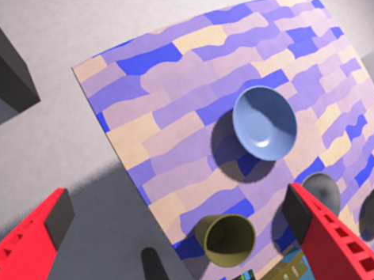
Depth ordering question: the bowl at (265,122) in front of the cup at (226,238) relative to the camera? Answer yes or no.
no
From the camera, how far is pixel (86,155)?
119.4 centimeters
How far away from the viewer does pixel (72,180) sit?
115.1 centimeters
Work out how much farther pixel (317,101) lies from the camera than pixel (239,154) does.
8.7 centimeters
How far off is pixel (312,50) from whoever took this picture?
63.2 centimeters
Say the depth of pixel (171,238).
44.2 centimeters
